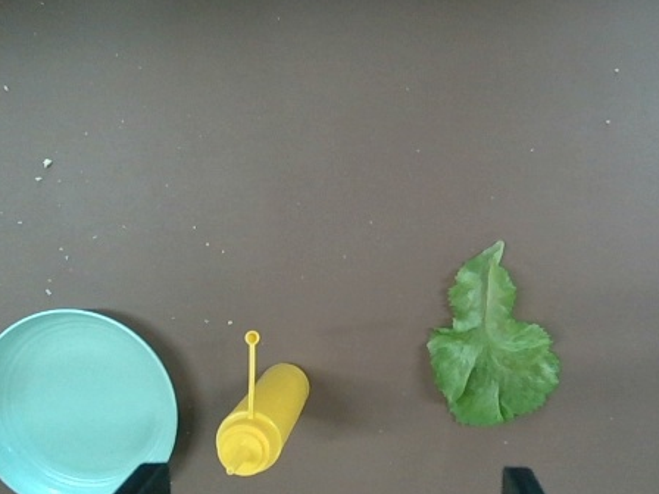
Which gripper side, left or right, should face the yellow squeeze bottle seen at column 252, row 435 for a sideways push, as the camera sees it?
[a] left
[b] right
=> [a] left
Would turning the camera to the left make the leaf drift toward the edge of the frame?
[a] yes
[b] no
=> [a] yes
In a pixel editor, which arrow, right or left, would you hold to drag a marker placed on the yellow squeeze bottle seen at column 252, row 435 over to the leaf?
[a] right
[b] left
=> [a] right
